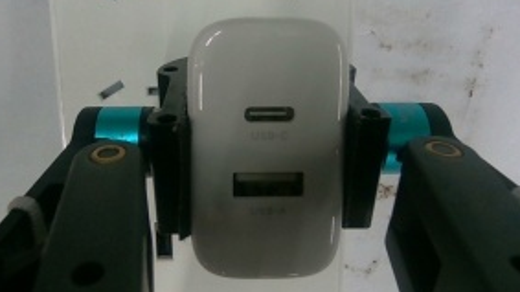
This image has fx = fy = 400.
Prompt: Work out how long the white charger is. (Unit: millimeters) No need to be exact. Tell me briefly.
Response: Roughly 49 millimeters.

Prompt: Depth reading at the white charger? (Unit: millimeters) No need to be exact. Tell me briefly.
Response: 70 millimeters or so.

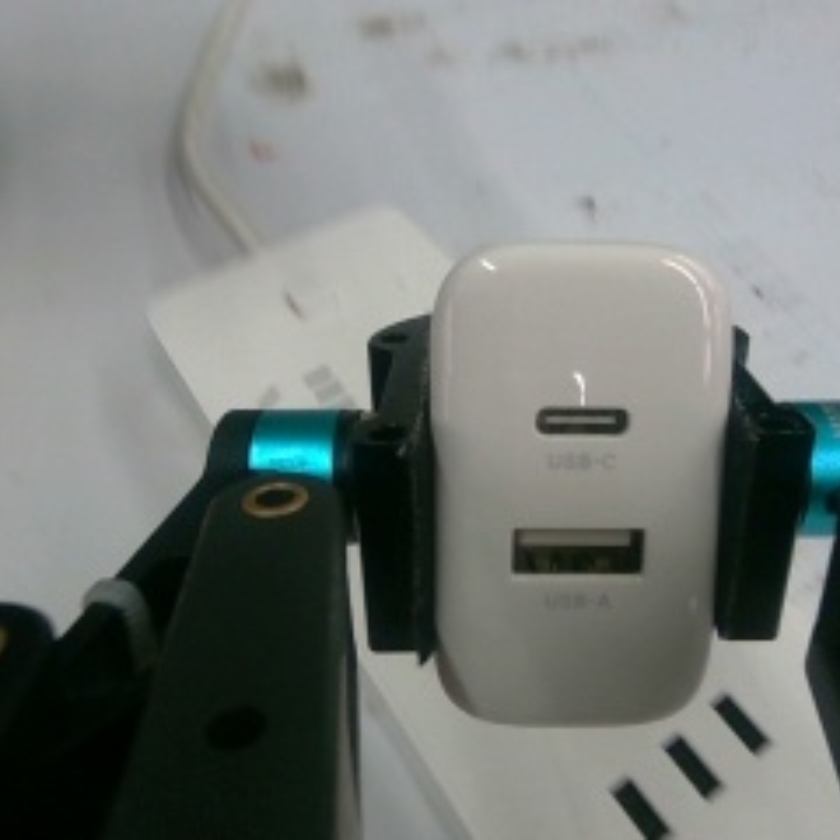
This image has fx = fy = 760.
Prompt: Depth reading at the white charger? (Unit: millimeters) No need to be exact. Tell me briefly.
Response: 80 millimeters or so.

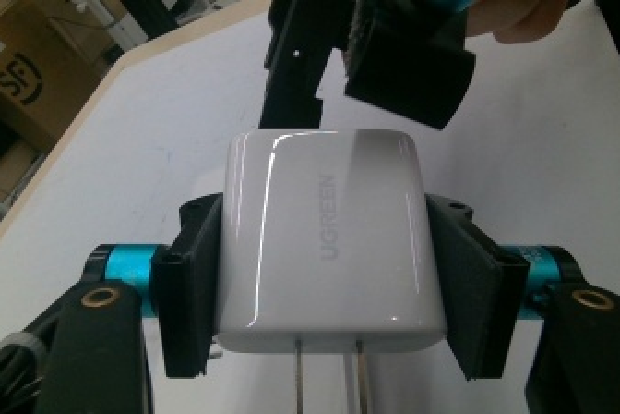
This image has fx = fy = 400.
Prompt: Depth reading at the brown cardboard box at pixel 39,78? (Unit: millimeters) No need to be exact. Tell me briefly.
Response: 2236 millimeters or so.

